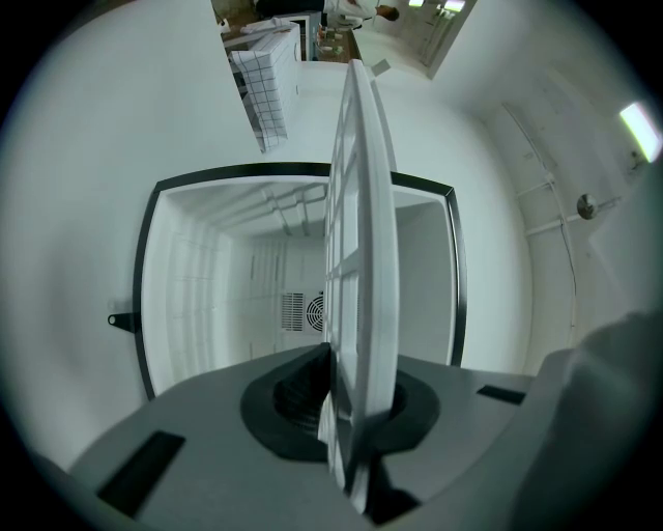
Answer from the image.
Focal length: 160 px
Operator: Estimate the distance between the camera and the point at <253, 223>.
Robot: 27.9 cm
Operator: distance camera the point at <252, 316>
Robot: 33.9 cm
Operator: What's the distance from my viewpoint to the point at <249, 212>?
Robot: 23.7 cm
